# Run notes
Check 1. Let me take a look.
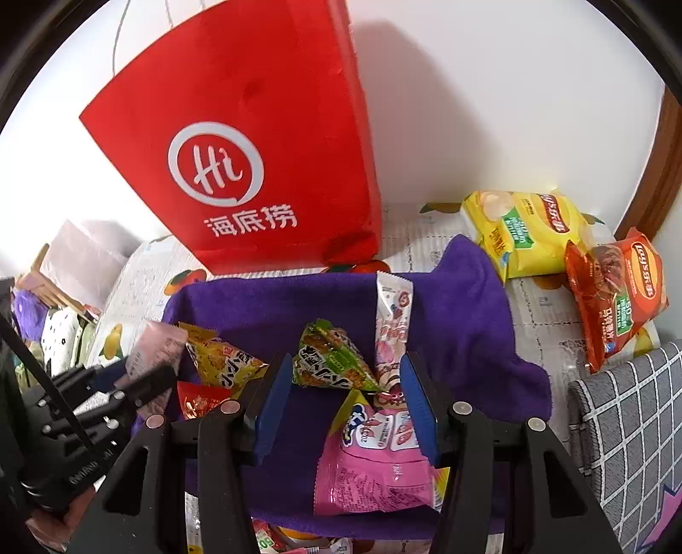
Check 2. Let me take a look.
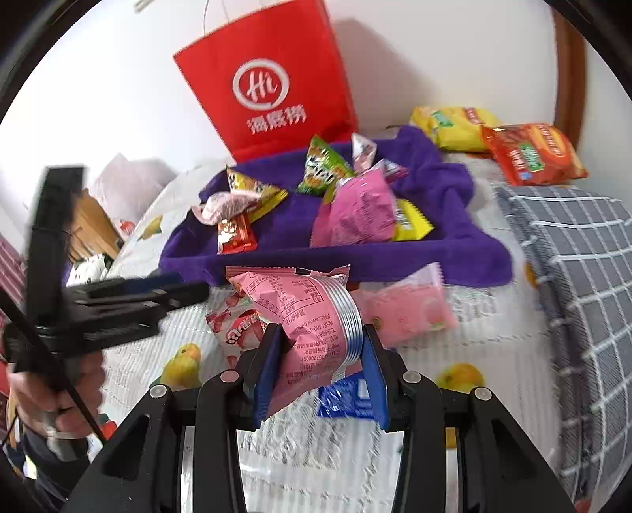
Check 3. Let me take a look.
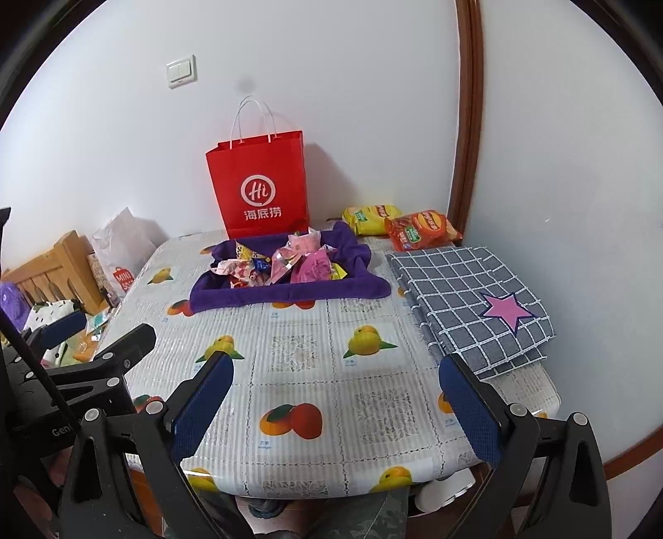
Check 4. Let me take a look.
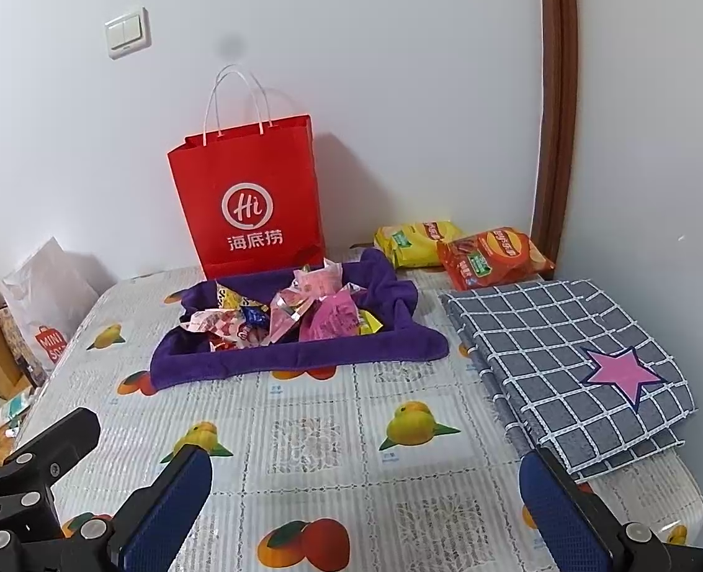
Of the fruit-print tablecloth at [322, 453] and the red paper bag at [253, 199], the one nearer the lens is the fruit-print tablecloth.
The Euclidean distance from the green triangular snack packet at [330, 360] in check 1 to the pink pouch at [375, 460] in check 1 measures 7.4 centimeters.
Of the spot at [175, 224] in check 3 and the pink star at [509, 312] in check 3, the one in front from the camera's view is the pink star at [509, 312] in check 3.
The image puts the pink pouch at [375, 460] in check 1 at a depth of 12.6 centimeters.
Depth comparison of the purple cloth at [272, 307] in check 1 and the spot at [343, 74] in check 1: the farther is the purple cloth at [272, 307] in check 1.
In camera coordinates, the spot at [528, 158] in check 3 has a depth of 41.7 centimeters.
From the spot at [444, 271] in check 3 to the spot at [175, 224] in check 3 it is 81.2 centimeters.
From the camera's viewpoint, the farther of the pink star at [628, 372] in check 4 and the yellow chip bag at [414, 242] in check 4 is the yellow chip bag.
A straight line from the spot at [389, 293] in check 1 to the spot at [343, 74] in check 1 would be 15.9 centimeters long.
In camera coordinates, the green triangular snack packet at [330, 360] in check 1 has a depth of 17.4 centimeters.
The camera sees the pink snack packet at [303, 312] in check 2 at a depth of 10.7 centimeters.
